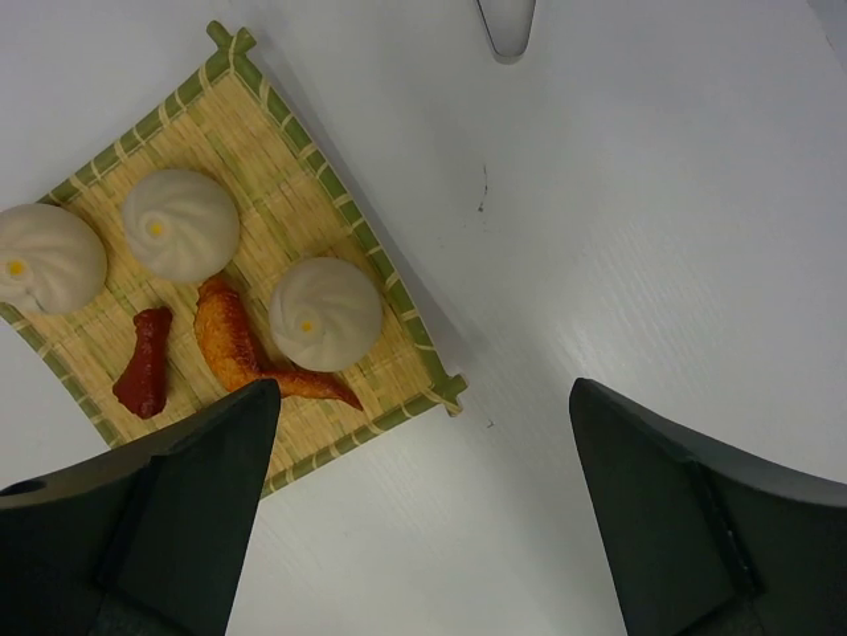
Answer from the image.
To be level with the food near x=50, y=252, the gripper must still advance 11.6 centimetres.
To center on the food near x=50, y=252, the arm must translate left.
